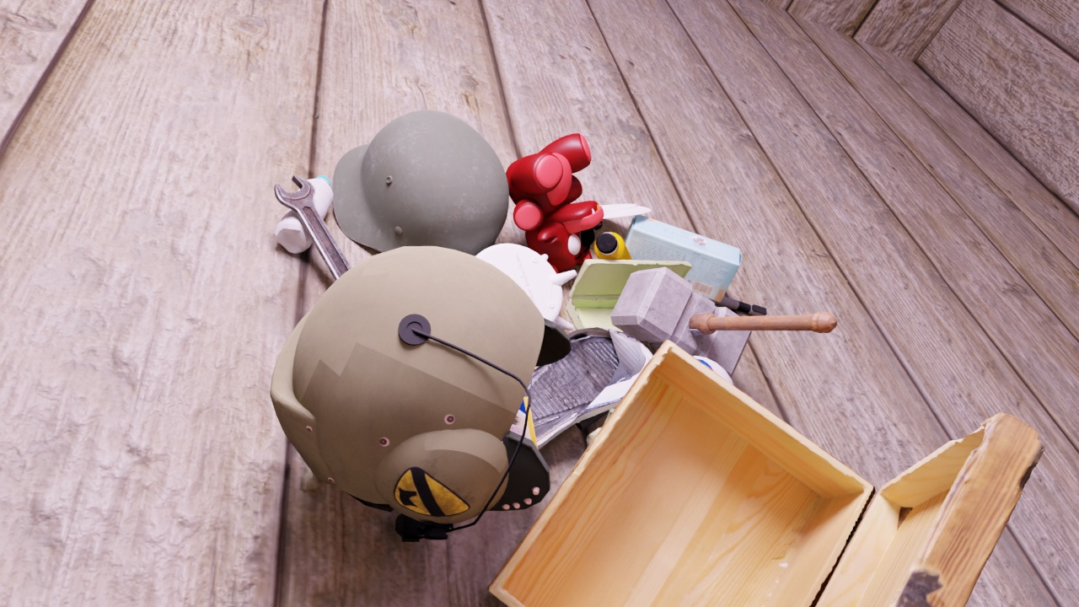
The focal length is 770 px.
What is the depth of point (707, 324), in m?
0.872
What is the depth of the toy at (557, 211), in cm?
107.2
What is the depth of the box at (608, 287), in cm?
107.0
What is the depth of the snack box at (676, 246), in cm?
118.3
